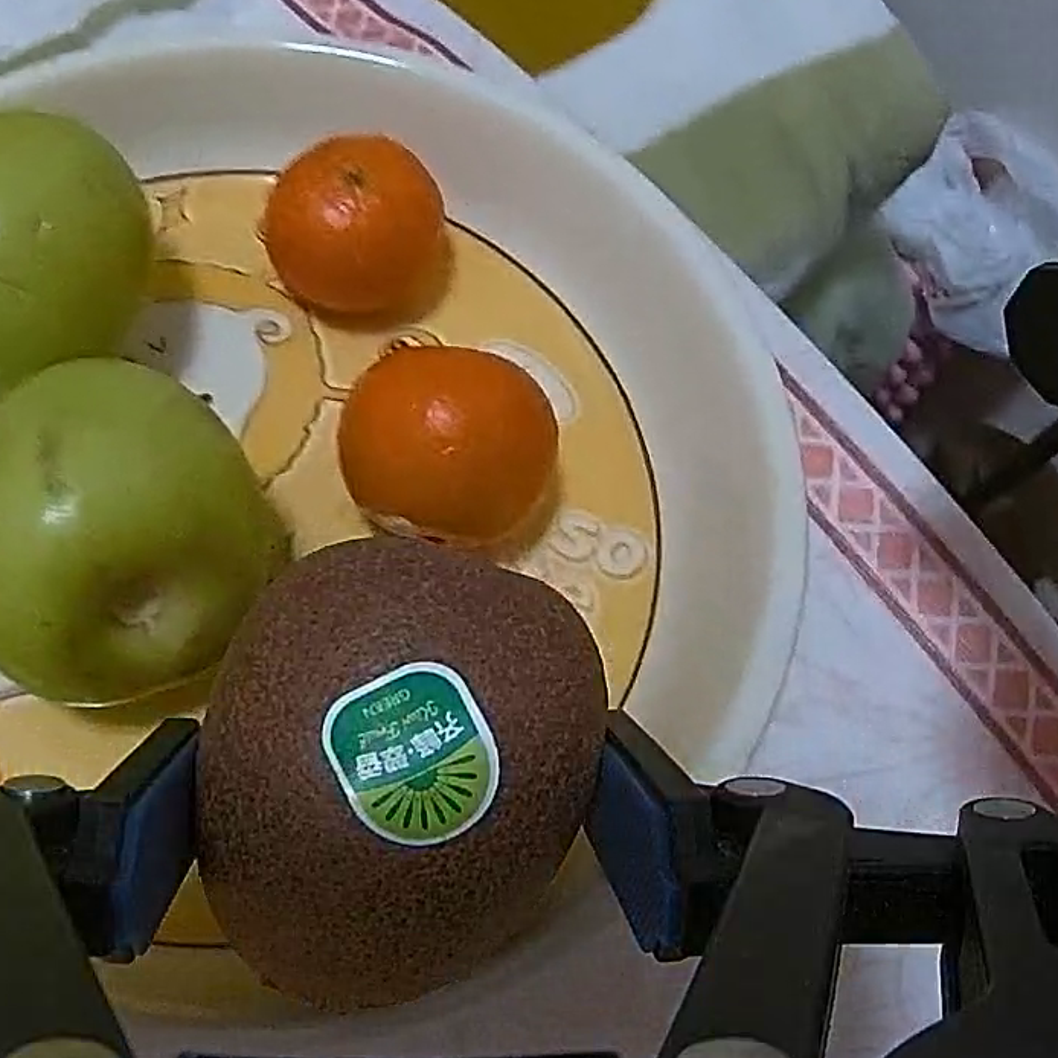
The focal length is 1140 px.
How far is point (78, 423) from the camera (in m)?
0.162
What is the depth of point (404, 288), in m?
0.227
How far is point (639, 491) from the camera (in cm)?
21.8
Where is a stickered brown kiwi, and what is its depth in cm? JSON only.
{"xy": [404, 787], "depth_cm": 12.4}
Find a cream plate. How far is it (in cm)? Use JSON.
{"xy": [715, 322], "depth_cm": 20.8}
